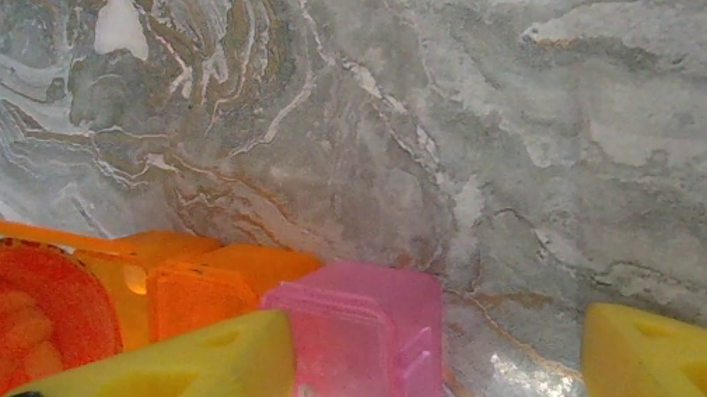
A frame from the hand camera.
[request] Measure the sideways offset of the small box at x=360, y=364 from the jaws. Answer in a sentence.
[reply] The horizontal offset in the image from the tool tip to the small box at x=360, y=364 is 0.5 inches to the left.
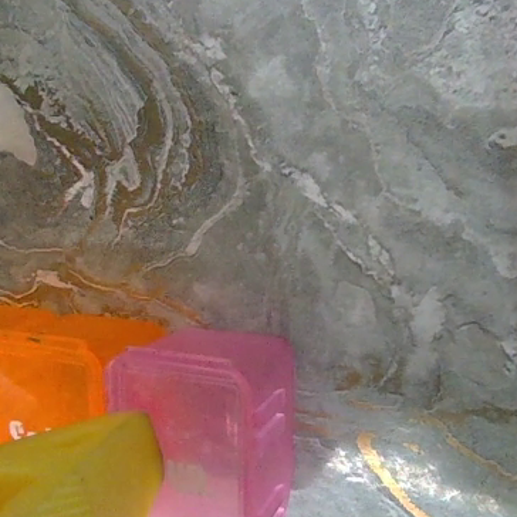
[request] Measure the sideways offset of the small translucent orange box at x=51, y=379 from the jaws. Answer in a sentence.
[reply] The horizontal offset in the image from the tool tip to the small translucent orange box at x=51, y=379 is 2.1 inches to the left.
